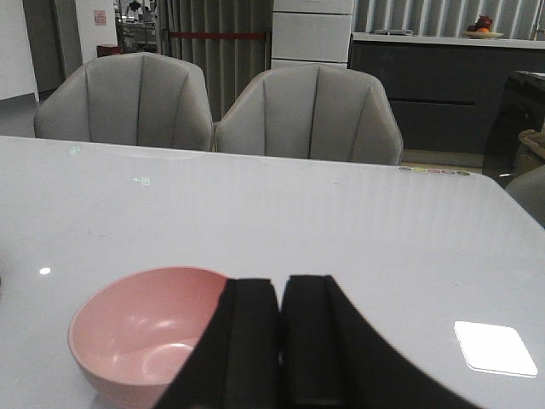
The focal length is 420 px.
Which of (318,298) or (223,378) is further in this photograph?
(318,298)

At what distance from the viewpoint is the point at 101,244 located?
0.526 m

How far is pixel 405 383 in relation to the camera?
0.235ft

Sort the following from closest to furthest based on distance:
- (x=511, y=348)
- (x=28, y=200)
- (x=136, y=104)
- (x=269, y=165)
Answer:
(x=511, y=348)
(x=28, y=200)
(x=269, y=165)
(x=136, y=104)

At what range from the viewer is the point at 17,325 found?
38.6cm

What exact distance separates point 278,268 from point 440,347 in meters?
0.187

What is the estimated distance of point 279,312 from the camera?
102mm

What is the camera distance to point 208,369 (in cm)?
7.8

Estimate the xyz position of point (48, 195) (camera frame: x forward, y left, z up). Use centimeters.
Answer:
(66.0, 34.7, -0.2)

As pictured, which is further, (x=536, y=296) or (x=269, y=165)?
(x=269, y=165)

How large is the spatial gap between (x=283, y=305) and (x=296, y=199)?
0.579 meters

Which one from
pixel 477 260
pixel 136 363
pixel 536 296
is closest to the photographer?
pixel 136 363

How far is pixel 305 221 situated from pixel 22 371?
0.383 metres

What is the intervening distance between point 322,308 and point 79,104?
48.40 inches

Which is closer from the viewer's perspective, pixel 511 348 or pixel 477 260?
pixel 511 348

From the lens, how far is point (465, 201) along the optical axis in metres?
0.700

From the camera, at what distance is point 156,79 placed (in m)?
1.188

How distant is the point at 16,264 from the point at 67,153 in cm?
43.0

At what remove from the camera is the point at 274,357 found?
0.273ft

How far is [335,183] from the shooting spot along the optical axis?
75.6cm

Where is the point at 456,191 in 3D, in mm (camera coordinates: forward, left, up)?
(742, -327, 6)

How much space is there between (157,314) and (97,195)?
0.359m

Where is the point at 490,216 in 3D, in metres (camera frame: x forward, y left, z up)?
(0.654, -0.342, -0.033)
